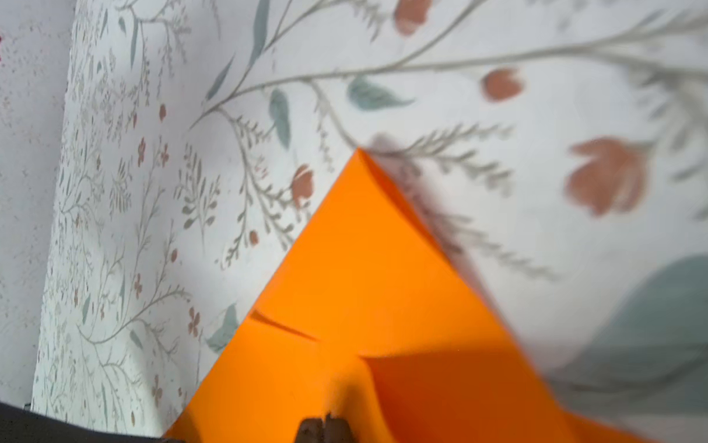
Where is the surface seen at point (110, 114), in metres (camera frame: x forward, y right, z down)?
(0.311, -0.203, -0.084)

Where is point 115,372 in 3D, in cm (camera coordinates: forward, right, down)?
(24.5, -15.6, 9.2)

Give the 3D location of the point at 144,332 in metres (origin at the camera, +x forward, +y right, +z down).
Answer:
(0.212, -0.118, 0.058)

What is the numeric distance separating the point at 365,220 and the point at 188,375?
0.121 metres

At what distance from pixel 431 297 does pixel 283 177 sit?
6.5 cm

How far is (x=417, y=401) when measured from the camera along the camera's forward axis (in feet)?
0.269

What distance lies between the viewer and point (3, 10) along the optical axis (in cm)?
51.2

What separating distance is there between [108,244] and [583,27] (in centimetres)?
31.8

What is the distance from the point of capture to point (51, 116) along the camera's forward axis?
564 mm

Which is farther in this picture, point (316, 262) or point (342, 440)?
point (316, 262)

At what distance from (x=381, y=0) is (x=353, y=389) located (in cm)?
9.1

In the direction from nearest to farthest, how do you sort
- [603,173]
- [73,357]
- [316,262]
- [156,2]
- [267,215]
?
[603,173], [316,262], [267,215], [156,2], [73,357]

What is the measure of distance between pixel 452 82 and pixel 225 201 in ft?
0.335

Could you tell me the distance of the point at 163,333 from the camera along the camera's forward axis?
190 millimetres

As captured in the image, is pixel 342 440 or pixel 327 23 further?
pixel 327 23

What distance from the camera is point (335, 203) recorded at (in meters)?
0.103

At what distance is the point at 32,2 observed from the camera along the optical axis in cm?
53.3

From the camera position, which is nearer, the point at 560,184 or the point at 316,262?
the point at 560,184

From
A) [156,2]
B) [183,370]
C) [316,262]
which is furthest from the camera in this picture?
[156,2]

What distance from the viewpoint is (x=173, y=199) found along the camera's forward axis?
0.194 metres

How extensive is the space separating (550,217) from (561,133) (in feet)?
0.044

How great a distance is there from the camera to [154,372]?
0.644 ft

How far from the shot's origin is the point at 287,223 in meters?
0.123
